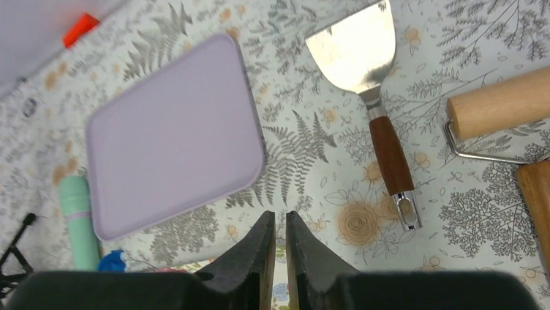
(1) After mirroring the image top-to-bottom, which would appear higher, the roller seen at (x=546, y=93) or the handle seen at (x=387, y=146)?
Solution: the handle
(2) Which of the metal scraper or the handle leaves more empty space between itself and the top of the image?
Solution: the handle
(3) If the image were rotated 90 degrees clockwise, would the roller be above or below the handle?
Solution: below
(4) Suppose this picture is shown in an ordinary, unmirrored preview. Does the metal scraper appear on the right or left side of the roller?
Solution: left
